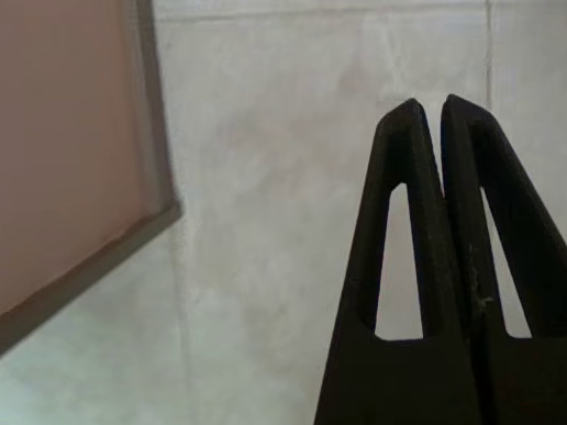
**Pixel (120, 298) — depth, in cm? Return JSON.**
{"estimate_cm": 75.8}

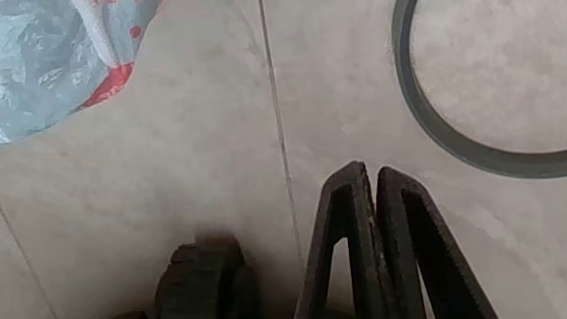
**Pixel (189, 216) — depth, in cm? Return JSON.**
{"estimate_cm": 62.9}

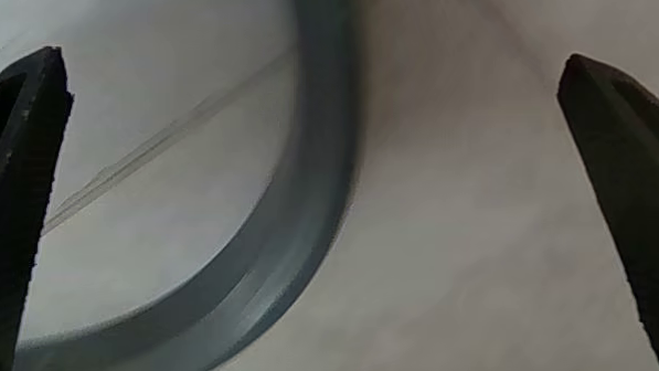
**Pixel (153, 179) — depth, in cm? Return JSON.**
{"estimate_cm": 16.5}

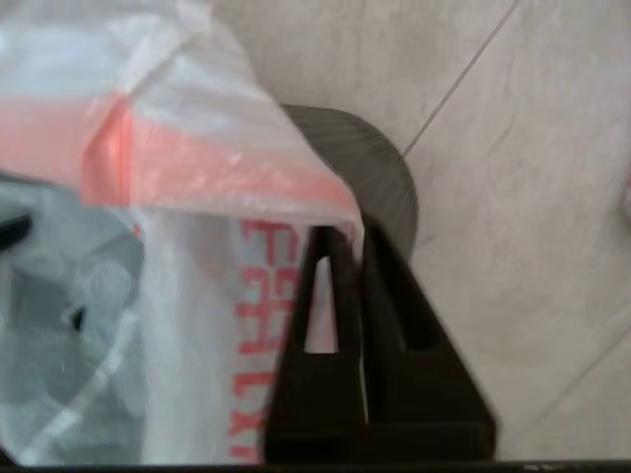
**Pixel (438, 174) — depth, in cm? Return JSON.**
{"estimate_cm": 40.3}

